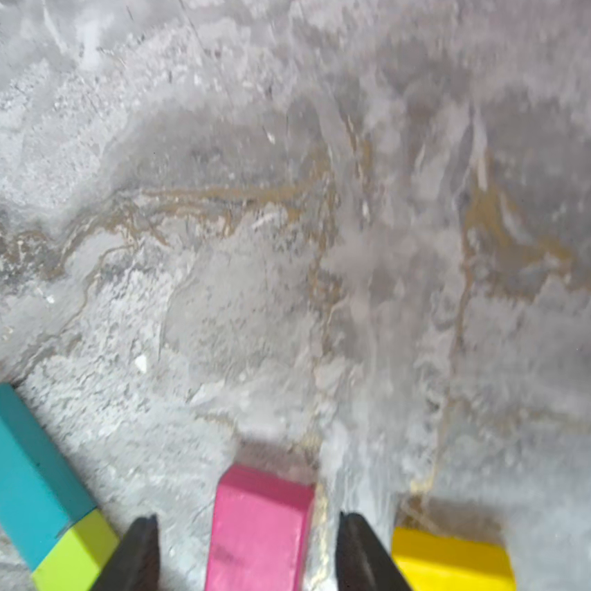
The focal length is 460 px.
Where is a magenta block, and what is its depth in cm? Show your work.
Position in the image: (261, 505)
Edges: (206, 577), (299, 590)
Size in pixels = sqrt((299 - 206)^2 + (590 - 577)^2) = 94 px
True size ≈ 3.0 cm
Distance = focal length * true size / size in pixels = 460 * 3.0 / 94 = 14.7 cm
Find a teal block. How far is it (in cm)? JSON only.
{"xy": [26, 482], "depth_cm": 17.1}
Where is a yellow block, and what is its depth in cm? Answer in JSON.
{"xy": [460, 574], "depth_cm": 12.1}
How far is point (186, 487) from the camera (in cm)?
16.5
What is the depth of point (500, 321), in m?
0.128
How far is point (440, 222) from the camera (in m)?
0.133
